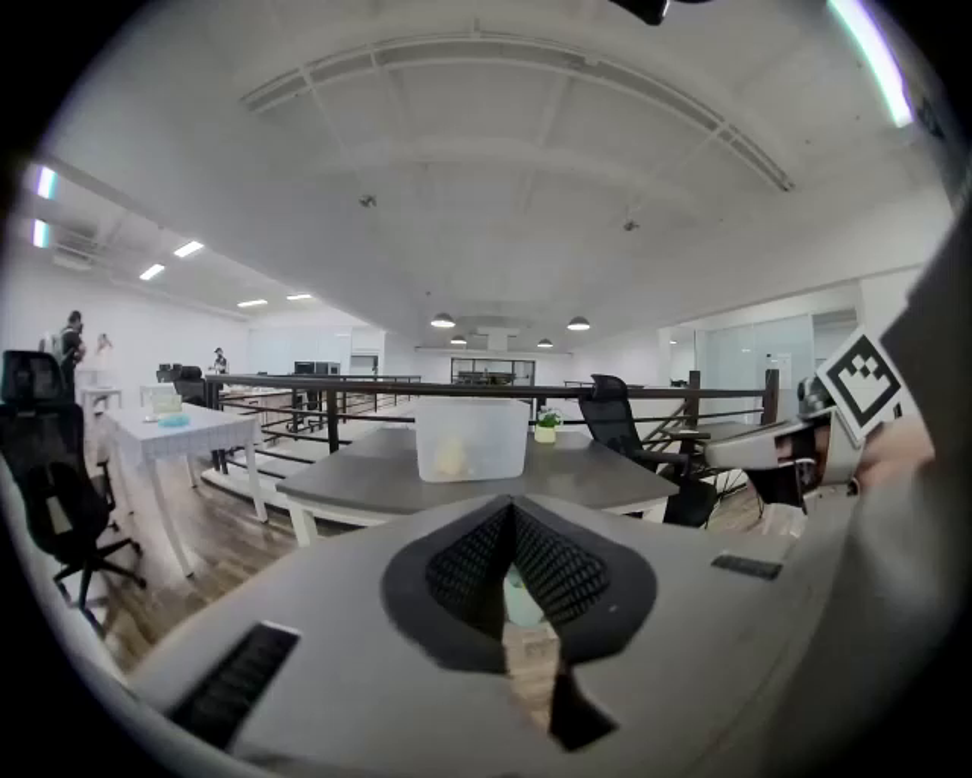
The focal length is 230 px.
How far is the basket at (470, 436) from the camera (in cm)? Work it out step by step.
Actual span ≈ 33.3 cm
Opposite edges: (415, 440), (526, 440)
Span in pixels = 526 - 415 = 111 px
Depth = focal length · actual span / span in pixels = 230 · 33.3 / 111 = 69.0 cm
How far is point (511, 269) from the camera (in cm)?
421.4
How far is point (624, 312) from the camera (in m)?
4.572
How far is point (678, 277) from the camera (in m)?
2.969
